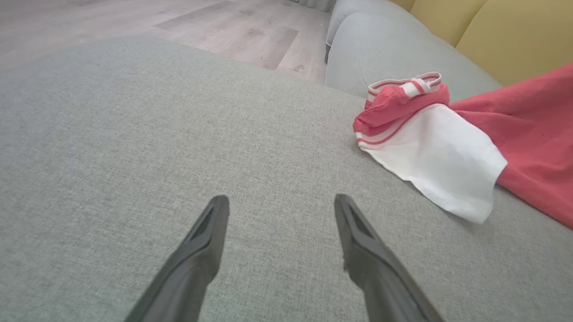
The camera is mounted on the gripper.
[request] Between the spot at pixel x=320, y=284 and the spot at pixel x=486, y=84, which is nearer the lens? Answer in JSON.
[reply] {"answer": "spot at pixel x=320, y=284"}
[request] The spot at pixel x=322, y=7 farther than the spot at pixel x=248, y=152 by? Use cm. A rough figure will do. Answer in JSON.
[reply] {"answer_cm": 309}
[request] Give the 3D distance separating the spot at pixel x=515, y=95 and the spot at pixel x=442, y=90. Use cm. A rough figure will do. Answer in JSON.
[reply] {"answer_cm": 11}
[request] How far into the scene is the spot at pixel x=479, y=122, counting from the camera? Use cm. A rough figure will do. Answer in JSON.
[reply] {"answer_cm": 30}
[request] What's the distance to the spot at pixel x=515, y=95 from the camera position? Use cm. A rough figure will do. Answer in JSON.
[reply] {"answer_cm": 30}
